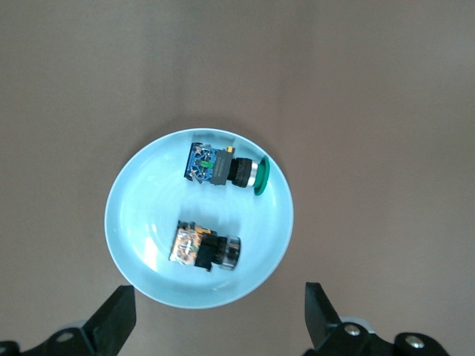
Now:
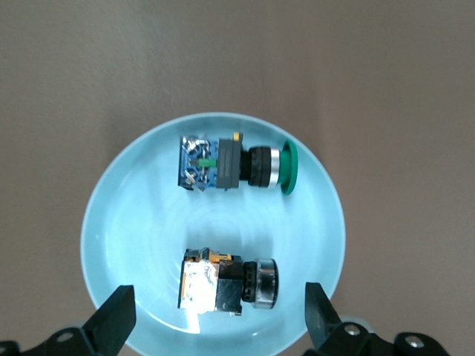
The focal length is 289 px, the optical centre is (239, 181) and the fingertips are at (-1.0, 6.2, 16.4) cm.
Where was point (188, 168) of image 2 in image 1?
[193, 166]
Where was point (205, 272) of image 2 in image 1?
[191, 239]
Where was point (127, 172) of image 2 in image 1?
[145, 159]
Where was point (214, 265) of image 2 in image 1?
[198, 235]
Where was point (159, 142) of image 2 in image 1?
[174, 141]
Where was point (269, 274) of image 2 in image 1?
[234, 247]
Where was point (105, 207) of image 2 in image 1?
[126, 182]
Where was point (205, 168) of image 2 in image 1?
[204, 168]
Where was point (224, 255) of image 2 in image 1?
[205, 229]
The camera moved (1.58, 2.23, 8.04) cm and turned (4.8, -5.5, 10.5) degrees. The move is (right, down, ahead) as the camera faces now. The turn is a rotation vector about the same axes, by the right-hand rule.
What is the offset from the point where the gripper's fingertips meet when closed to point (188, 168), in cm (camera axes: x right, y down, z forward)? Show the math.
Same point in image 1: (193, 166)
Lens distortion: small
Without the rotation = (193, 166) rotated by (-4.8, 5.5, -10.5) degrees = (221, 196)
Disparity in x = 221 - 188 = 33 px
Pixels from centre = 221 - 239 = -18 px
Depth = (focal length * move right - pixels from centre * move ahead) / disparity = (289 * 1.58 - (-18) * 8.04) / 33 = (456.62 - (-144.72)) / 33 = 601.34 / 33 = 18.2 cm
Right of the camera = (x - centre x) * depth / focal length = (188 - 239) * 18.2 / 289 = -3.2 cm
Down from the camera = (y - centre y) * depth / focal length = (168 - 181) * 18.2 / 289 = -0.8 cm
From the fingertips = (right, down, depth) - fingertips = (-3.2, -0.8, 18.2) - (-1.0, 6.2, 16.4) = (-2.2, -7.0, 1.8) cm
Between the fingers? no
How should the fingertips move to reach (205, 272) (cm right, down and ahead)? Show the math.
Same point in image 1: (191, 239)
Lens distortion: small
Without the rotation = (191, 239) rotated by (-4.8, 5.5, -10.5) degrees = (232, 269)
Disparity in x = 232 - 205 = 27 px
Pixels from centre = 232 - 239 = -7 px
Depth = (focal length * move right - pixels from centre * move ahead) / disparity = (289 * 1.58 - (-7) * 8.04) / 27 = (456.62 - (-56.28)) / 27 = 512.9 / 27 = 19.0 cm
Right of the camera = (x - centre x) * depth / focal length = (205 - 239) * 19.0 / 289 = -2.2 cm
Down from the camera = (y - centre y) * depth / focal length = (272 - 181) * 19.0 / 289 = 6.0 cm
From the fingertips = (right, down, depth) - fingertips = (-2.2, 6.0, 19.0) - (-1.0, 6.2, 16.4) = (-1.2, -0.2, 2.6) cm
Between the fingers? no
